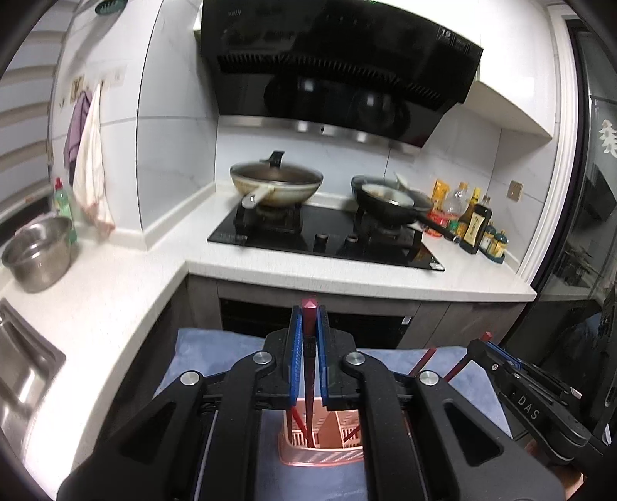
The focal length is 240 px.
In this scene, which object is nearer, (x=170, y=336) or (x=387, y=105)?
(x=170, y=336)

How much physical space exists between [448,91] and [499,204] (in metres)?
0.737

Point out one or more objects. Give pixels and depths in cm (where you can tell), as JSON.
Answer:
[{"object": "white counter", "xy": [347, 278], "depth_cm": 60.2}, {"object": "holder", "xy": [322, 439]}, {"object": "lidded wok", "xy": [276, 183], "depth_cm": 66.8}, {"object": "dark pan", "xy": [390, 204], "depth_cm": 71.4}, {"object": "steel pot", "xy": [39, 253]}, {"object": "green dish-soap bottle", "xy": [64, 202]}]

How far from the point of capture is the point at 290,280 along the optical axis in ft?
1.915

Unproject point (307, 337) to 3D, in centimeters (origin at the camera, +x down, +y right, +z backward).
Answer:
(4.6, -0.1, -11.9)

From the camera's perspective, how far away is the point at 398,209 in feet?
2.347

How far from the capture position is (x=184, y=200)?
30.23 inches

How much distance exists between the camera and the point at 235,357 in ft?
1.318

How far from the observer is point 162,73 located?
1.325ft

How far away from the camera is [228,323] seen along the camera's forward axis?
68.7cm

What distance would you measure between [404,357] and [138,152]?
789 mm

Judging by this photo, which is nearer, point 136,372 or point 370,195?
point 136,372

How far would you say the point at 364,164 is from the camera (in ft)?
3.332

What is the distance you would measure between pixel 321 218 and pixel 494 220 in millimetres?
962

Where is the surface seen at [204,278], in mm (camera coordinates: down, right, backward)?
(75, -283, -595)

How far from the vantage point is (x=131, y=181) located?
46.0cm

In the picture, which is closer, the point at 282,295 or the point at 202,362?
the point at 202,362

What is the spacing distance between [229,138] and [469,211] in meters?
1.152
